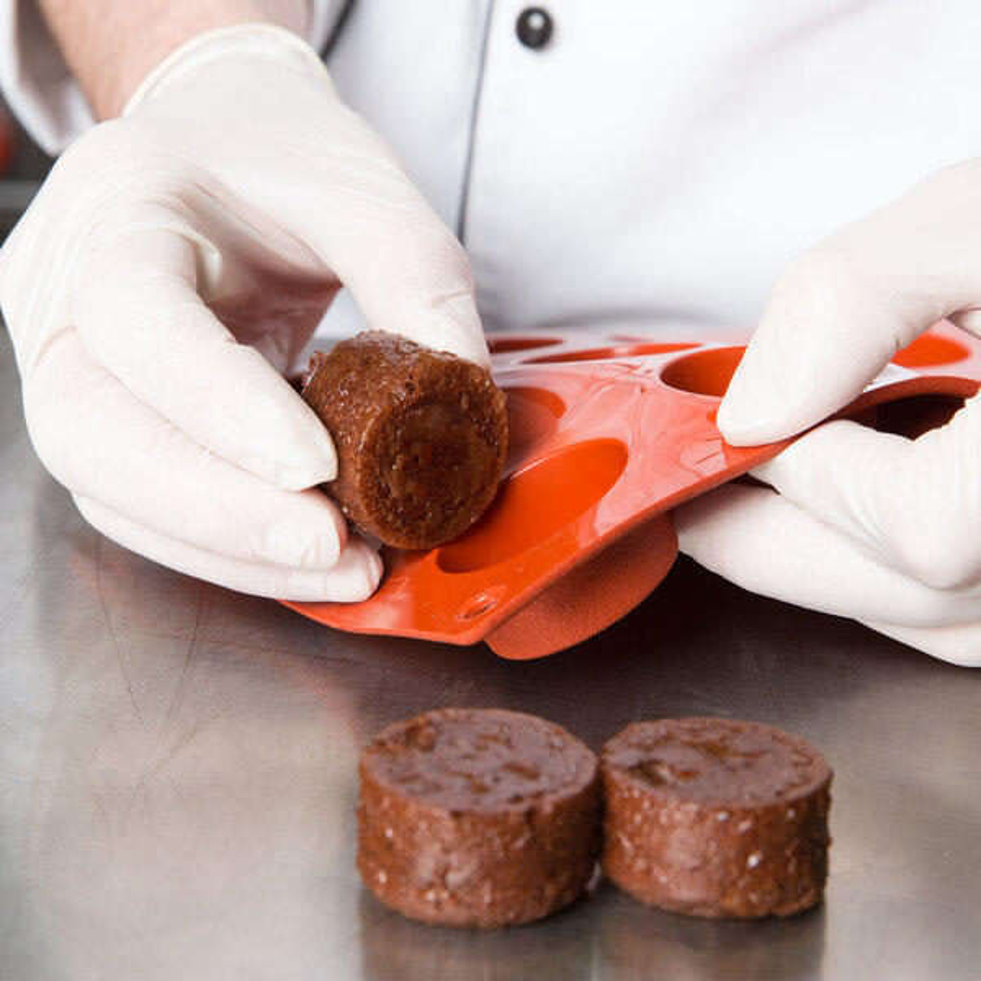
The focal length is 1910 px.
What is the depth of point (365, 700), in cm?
41.0
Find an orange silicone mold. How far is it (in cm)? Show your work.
Location: (595, 486)
Edges: (340, 628), (954, 329)
Size in the image = sqrt((954 - 340)**2 + (628 - 329)**2) = 683 px
Real size ~ 15.4 cm
Distance from the camera = focal length * real size / size in the image = 1910 * 15.4 / 683 = 43.1 cm
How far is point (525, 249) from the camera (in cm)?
56.7
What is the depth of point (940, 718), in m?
0.408
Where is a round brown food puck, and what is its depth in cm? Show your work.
Location: (478, 818)
Edges: (358, 818), (597, 816)
Size in the image = sqrt((597 - 358)**2 + (818 - 816)**2) = 239 px
Real size ~ 4.2 cm
Distance from the camera = focal length * real size / size in the image = 1910 * 4.2 / 239 = 33.6 cm
